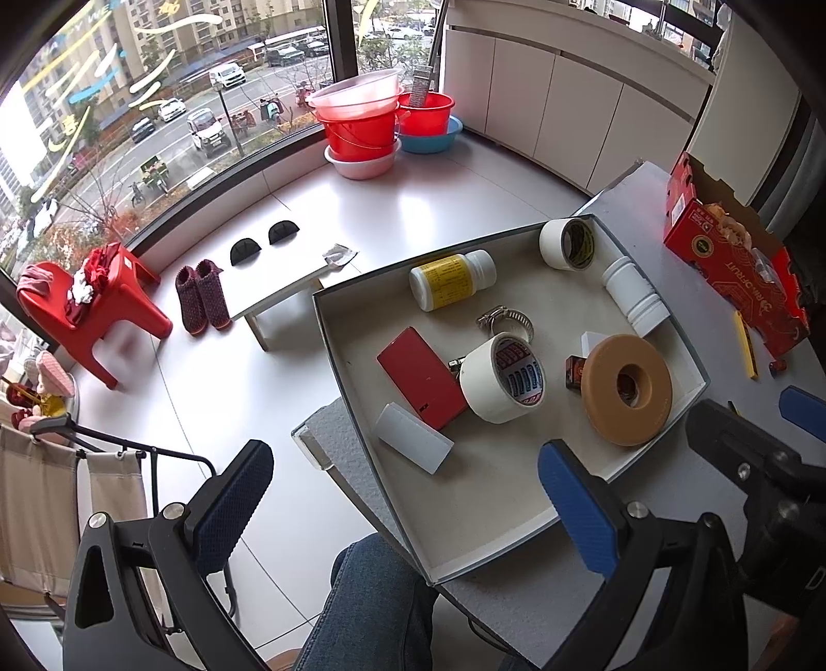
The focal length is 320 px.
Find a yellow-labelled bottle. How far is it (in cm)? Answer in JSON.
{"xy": [449, 281], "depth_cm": 22.5}
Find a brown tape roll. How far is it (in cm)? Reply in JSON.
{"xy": [626, 389], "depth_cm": 20.6}
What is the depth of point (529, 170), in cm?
122.0
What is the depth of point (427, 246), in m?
1.01
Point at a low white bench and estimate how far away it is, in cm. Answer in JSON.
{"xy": [282, 289], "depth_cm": 71.7}
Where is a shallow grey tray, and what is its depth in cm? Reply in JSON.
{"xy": [362, 392], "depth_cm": 22.3}
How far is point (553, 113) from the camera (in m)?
0.91
